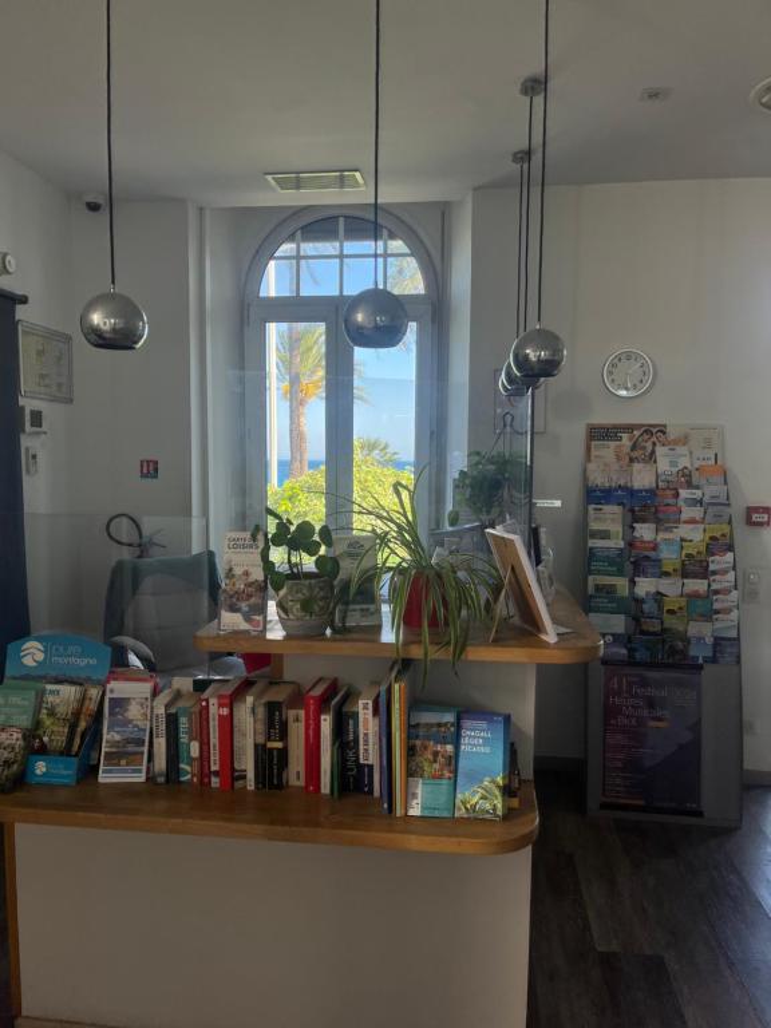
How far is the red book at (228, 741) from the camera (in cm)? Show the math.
Edge pixels: (237, 681), (221, 790)
Actual size: about 26.7 cm
Size in the image = sqrt((237 - 221)^2 + (790 - 681)^2) = 110 px
Focal length: about 730 px
Depth = focal length * actual size / size in the image = 730 * 26.7 / 110 = 177.2 cm
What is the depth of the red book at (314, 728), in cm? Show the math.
Edge pixels: (324, 678), (305, 791)
Actual size: about 27.6 cm
Size in the image = sqrt((324 - 305)^2 + (791 - 678)^2) = 115 px
Depth = focal length * actual size / size in the image = 730 * 27.6 / 115 = 175.2 cm
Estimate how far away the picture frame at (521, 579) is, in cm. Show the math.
Edge pixels: (501, 529), (543, 640)
Actual size: about 28.3 cm
Size in the image = sqrt((543 - 501)^2 + (640 - 529)^2) = 119 px
Depth = focal length * actual size / size in the image = 730 * 28.3 / 119 = 173.6 cm
